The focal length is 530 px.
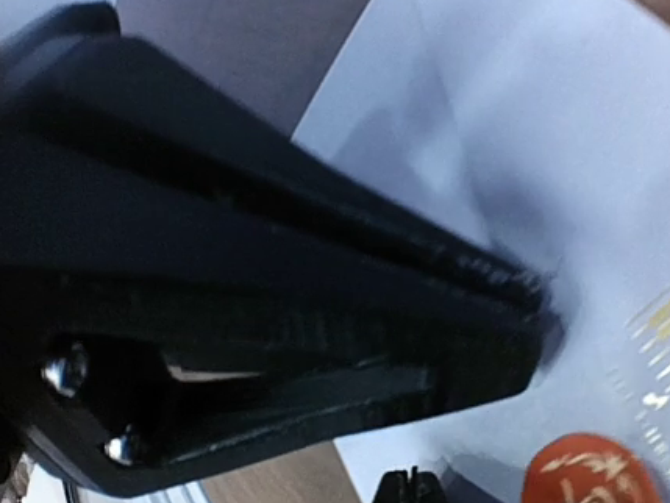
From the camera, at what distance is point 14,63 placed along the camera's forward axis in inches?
2.92

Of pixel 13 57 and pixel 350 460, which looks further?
pixel 350 460

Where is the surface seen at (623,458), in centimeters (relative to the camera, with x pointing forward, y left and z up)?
(6.4, -4.0, -3.1)

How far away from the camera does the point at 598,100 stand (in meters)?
0.070

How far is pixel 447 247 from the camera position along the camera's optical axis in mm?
68

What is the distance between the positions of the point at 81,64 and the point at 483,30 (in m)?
0.069

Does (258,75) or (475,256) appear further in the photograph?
(258,75)

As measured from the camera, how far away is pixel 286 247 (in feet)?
0.196

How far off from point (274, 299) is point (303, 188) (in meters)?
0.017

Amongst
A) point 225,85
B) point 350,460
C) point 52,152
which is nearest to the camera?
point 52,152

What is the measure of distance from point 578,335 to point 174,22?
261 millimetres

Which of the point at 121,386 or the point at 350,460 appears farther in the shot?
the point at 350,460

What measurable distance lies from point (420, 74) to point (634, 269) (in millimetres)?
59

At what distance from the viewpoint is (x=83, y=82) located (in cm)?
6.7

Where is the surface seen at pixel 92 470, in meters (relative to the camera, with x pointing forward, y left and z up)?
(0.076, 0.040, -0.036)

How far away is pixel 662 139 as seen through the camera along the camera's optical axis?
0.061 metres

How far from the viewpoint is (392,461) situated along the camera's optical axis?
4.19 inches

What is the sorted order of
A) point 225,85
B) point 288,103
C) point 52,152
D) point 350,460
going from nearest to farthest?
1. point 52,152
2. point 350,460
3. point 288,103
4. point 225,85

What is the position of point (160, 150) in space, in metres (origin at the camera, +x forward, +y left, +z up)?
(0.065, 0.023, 0.013)

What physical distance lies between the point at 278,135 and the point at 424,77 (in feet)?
0.141

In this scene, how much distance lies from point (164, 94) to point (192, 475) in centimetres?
6.0

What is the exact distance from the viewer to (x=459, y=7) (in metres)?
0.093

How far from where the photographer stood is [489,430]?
86 mm
